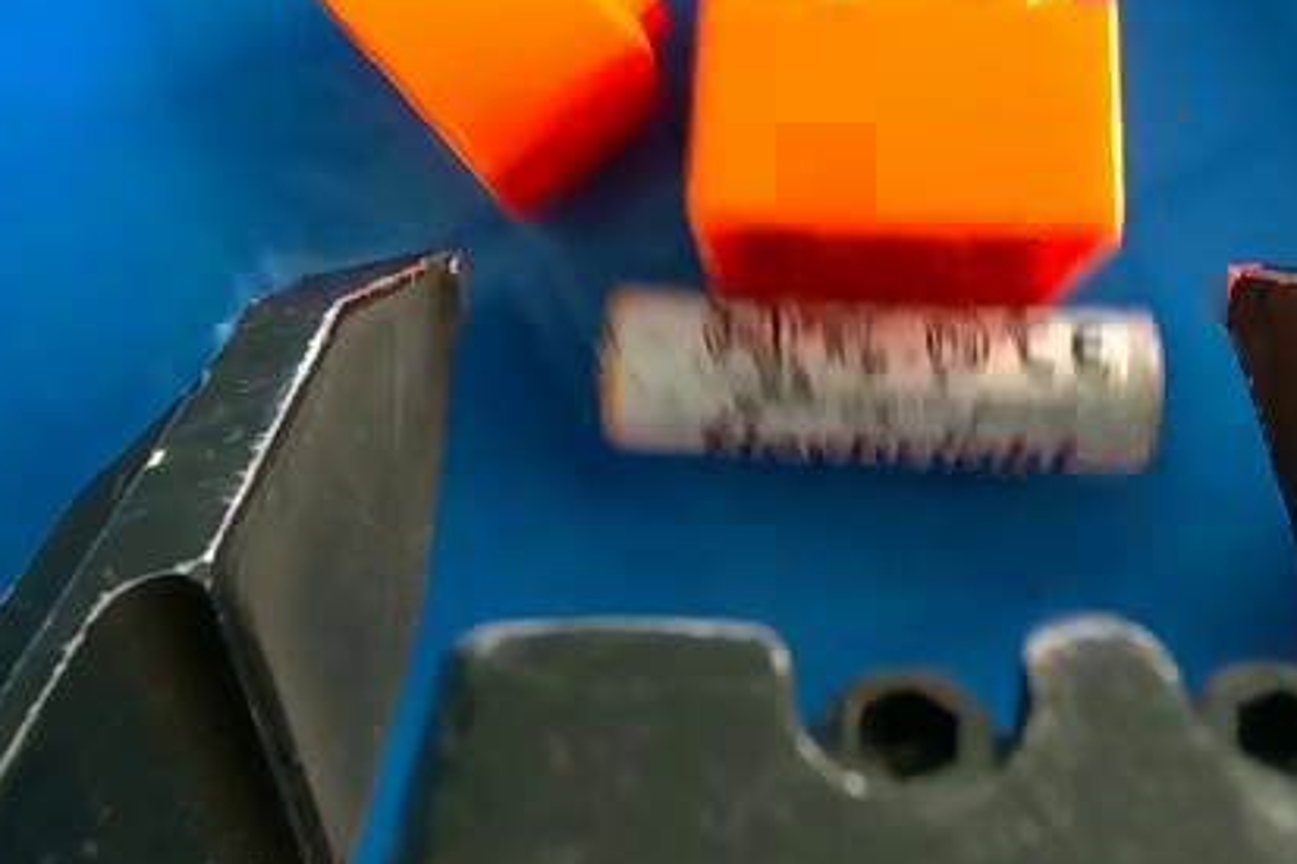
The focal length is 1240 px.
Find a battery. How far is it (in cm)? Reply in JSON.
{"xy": [877, 384], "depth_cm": 10.8}
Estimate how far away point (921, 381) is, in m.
0.108
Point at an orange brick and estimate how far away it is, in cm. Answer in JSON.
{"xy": [909, 114], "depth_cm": 9.8}
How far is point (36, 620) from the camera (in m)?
0.058
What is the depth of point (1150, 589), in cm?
11.4
